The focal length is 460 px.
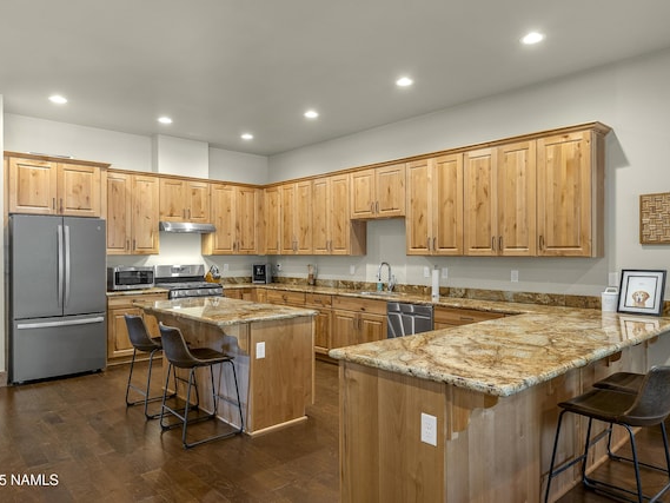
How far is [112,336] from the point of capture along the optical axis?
552cm

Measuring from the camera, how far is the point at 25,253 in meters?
4.84

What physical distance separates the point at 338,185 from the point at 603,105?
3160 millimetres

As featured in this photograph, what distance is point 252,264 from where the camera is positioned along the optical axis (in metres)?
7.66

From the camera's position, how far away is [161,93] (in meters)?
4.76

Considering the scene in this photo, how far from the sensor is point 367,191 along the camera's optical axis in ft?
18.7

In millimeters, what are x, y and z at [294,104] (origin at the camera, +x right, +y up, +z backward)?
(-449, 1653, -5127)

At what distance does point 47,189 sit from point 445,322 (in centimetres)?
461

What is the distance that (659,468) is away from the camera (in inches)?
108

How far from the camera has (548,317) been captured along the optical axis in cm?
335

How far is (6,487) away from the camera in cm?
274

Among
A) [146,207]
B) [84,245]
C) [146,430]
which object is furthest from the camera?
[146,207]

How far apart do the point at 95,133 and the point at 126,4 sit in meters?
3.52

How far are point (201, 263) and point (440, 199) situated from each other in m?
3.91

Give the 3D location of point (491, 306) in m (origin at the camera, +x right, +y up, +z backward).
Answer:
(1.45, -0.51, -4.21)

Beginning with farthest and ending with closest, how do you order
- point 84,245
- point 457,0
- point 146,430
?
point 84,245 > point 146,430 > point 457,0

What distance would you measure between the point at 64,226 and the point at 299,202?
2998 mm

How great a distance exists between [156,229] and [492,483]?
5.44 metres

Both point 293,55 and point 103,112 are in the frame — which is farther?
point 103,112

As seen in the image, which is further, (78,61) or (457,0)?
(78,61)

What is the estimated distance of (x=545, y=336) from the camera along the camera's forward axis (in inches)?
100

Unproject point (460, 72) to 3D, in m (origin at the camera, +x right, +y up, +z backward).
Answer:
(1.15, 1.64, -4.15)

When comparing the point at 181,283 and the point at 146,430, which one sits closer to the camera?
the point at 146,430
